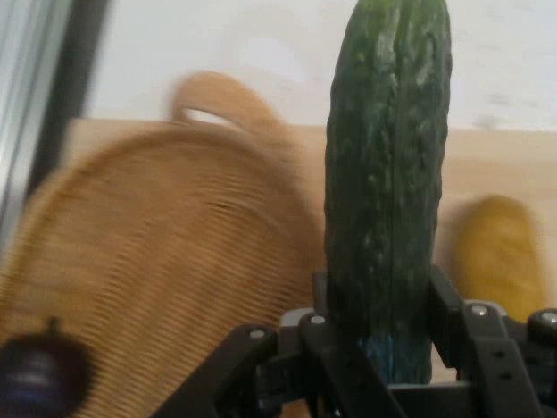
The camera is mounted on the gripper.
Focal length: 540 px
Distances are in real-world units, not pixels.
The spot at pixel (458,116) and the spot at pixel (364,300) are 26.5 cm apart.
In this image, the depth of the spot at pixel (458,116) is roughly 38.1 cm.
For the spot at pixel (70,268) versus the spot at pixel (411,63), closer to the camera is the spot at pixel (411,63).
